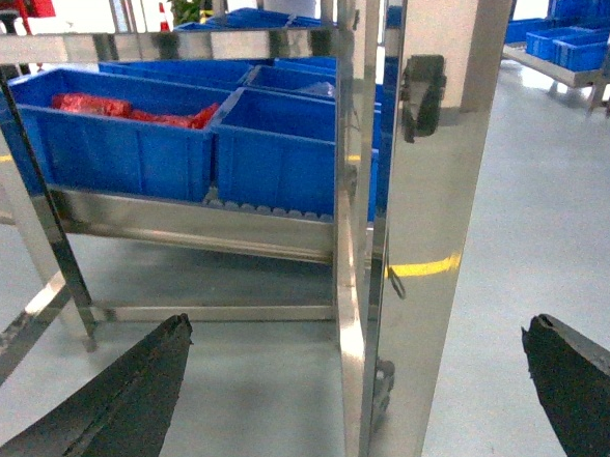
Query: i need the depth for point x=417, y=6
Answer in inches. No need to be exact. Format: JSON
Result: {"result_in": 5}
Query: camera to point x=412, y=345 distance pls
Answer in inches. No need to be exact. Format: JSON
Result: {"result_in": 9}
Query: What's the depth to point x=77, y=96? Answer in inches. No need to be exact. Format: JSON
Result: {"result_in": 42}
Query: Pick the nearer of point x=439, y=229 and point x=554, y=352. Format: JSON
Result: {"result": "point x=554, y=352"}
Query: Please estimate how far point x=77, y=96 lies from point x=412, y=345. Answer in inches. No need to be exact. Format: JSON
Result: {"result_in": 45}
